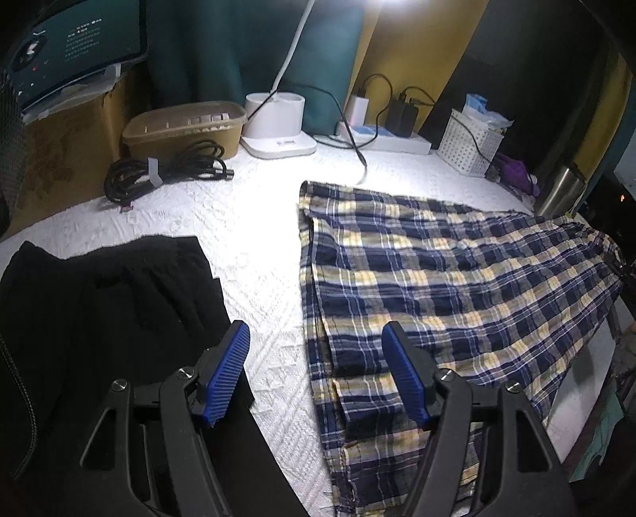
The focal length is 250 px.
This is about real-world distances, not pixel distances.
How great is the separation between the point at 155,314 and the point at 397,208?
23.6 cm

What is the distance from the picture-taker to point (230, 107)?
0.911 feet

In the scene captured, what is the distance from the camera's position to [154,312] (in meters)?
0.125

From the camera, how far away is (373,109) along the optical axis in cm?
38.1

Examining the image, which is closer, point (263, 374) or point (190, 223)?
point (263, 374)

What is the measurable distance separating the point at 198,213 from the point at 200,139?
103 mm

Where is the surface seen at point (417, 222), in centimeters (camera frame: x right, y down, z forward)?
(10.6, -4.4, 23.7)

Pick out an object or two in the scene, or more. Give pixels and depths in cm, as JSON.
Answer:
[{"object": "white basket", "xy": [470, 145], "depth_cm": 36.6}, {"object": "tan container", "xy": [183, 127], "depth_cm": 21.7}, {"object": "white textured table cover", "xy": [247, 231], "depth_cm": 21.0}]

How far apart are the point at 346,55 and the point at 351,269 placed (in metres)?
0.298

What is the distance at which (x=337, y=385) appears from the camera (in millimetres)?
127

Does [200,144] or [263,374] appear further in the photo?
[200,144]

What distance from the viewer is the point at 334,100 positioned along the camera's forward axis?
32.6 centimetres

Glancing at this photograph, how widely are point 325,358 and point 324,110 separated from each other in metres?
0.367

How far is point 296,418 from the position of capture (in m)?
0.124

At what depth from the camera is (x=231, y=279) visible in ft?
0.577

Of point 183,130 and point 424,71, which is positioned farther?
point 424,71

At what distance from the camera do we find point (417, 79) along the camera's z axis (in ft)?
1.074

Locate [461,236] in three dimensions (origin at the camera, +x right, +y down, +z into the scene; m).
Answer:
(0.164, -0.032, 0.239)
